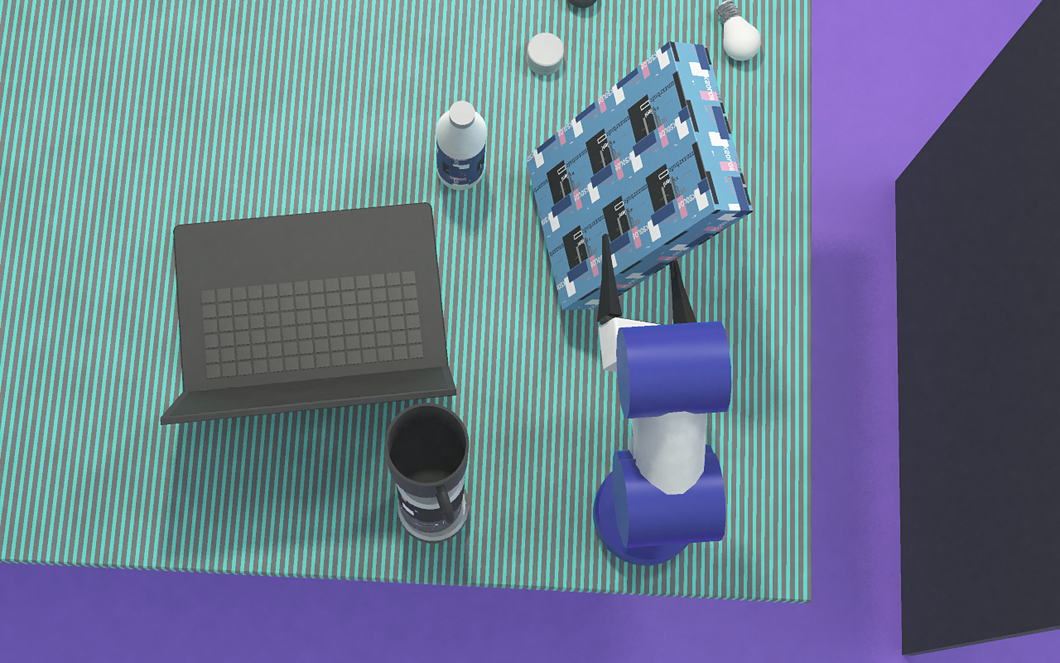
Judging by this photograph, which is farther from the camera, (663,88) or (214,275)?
(214,275)

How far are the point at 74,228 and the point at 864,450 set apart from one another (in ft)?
4.572

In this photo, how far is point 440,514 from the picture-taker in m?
1.696

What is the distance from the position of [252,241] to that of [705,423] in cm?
65.0

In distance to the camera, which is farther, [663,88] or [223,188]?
[223,188]

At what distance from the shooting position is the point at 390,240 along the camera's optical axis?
6.462 feet

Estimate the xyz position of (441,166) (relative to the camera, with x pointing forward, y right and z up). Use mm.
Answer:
(1952, -109, 205)

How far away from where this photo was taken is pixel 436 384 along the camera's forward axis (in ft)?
5.821

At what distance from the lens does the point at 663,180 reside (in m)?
1.750

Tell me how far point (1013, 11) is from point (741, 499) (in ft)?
4.678

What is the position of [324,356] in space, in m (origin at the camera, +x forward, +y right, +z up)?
(1.927, -0.252, -0.031)

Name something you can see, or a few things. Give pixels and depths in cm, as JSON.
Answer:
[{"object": "laptop", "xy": [309, 312], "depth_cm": 194.0}, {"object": "mug", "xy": [427, 452], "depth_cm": 165.5}]

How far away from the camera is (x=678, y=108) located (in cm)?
172.6

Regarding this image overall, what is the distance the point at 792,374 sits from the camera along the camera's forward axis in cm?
196.7

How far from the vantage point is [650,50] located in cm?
206.7

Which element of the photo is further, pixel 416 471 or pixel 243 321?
pixel 243 321

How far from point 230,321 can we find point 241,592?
786mm

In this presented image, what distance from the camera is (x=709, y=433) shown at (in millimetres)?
1943
